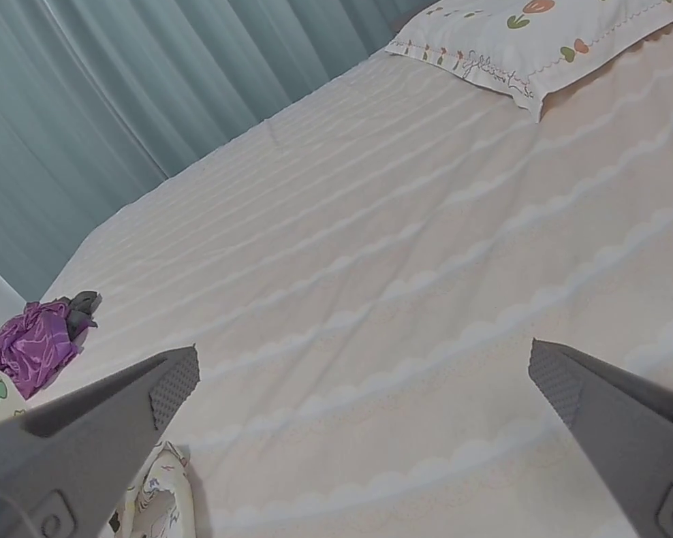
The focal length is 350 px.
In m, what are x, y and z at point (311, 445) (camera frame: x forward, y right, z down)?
(0.265, -0.019, 0.134)

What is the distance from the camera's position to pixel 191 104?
1.41 m

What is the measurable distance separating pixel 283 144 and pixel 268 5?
823mm

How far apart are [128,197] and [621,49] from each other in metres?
2.00

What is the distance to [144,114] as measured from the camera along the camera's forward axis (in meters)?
1.42

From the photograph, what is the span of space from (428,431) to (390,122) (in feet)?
1.67

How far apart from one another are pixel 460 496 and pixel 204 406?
0.838 feet

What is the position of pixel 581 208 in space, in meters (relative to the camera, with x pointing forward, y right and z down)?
(0.257, 0.207, -0.041)

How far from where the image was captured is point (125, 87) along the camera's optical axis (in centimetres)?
132.8

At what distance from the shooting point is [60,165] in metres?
1.53

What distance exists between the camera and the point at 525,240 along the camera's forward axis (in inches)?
10.77

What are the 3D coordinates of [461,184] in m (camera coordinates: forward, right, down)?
(0.366, 0.138, -0.089)

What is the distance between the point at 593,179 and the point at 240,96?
1483 millimetres

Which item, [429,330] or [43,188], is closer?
[429,330]

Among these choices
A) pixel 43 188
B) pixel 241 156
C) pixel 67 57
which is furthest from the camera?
pixel 43 188

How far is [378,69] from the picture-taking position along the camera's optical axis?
0.88 metres

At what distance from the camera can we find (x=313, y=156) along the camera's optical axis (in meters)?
0.66

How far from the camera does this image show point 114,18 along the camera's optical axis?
112.3 cm

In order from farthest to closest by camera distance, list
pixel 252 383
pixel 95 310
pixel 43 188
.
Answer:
pixel 43 188
pixel 95 310
pixel 252 383

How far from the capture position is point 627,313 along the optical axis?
191mm

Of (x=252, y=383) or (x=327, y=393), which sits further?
(x=252, y=383)

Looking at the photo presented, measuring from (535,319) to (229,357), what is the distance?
0.979 feet

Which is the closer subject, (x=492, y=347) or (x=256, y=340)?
(x=492, y=347)
